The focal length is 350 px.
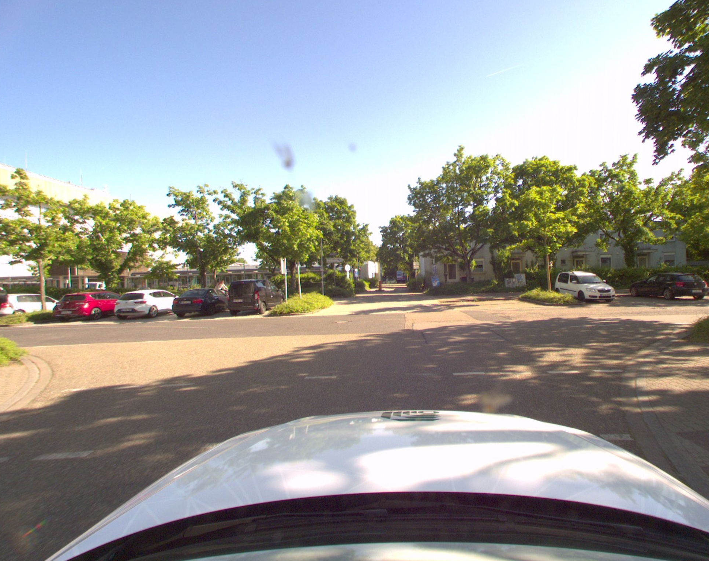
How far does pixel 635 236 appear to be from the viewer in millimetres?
21939

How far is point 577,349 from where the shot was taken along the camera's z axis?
21.1 feet

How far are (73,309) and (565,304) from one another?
80.6 feet

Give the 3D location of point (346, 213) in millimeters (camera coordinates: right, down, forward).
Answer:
(-405, -4965, 26836)

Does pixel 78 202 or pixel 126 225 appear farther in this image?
pixel 126 225

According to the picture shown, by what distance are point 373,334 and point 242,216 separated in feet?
57.2

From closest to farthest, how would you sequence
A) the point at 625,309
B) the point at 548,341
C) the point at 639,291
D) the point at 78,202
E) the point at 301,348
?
the point at 548,341, the point at 301,348, the point at 625,309, the point at 639,291, the point at 78,202

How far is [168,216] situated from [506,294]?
26.5m

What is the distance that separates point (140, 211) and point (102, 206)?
2858 mm

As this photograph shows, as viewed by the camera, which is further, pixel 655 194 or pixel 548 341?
pixel 655 194

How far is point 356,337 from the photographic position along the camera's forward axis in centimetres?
933

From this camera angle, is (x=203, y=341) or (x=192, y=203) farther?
(x=192, y=203)

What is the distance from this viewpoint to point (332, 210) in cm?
2889

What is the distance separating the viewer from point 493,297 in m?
20.9

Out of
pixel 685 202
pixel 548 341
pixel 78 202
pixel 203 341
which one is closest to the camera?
pixel 548 341

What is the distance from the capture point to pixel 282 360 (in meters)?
7.05

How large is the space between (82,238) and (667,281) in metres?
39.2

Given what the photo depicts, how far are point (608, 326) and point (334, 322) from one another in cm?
874

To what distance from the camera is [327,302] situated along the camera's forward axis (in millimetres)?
20877

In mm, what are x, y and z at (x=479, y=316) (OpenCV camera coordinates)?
(4765, 1327, 12851)

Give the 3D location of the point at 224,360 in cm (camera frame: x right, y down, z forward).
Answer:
(-252, 157, 755)

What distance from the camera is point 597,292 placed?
53.4 feet

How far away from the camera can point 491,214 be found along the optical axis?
23486 mm
